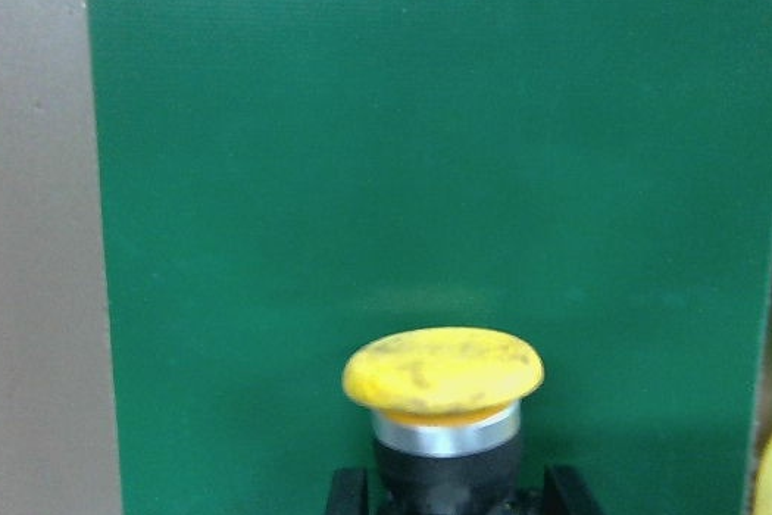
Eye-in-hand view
Checking: how far is the yellow button at (434, 373) from my camera right now? Measure in meters. A rough figure will do.
Answer:
0.13 m.
Tell me the actual length of the yellow button at (434, 373). Measure in meters. A rough figure will do.
Answer:
0.04 m.
